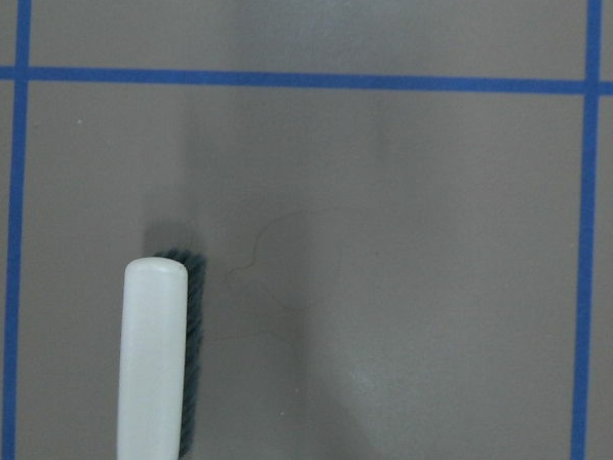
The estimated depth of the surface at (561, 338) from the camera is 12.9 inches.
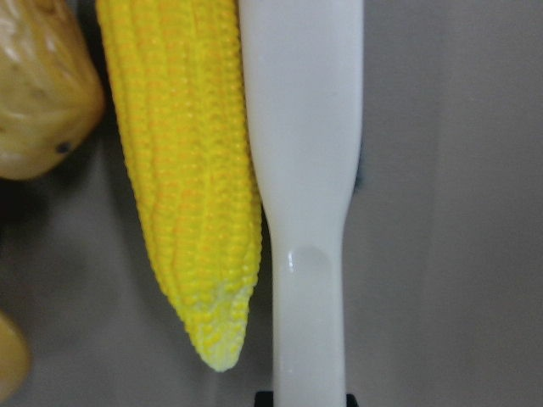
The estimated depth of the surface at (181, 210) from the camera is 5.1 inches.
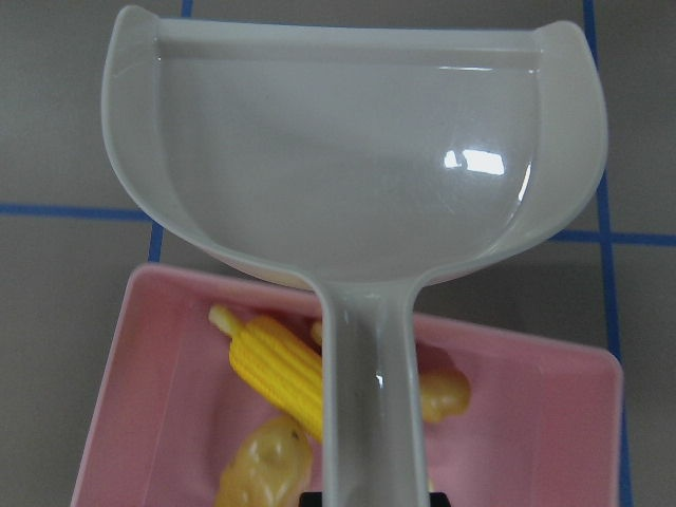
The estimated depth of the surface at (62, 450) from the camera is 15.6 inches.
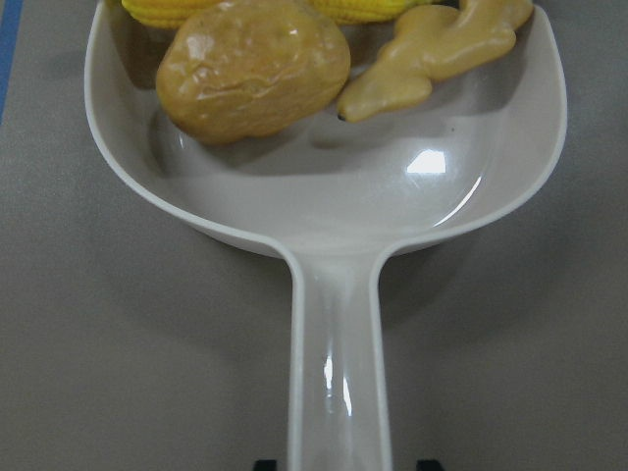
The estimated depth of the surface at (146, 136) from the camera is 9.0 inches.
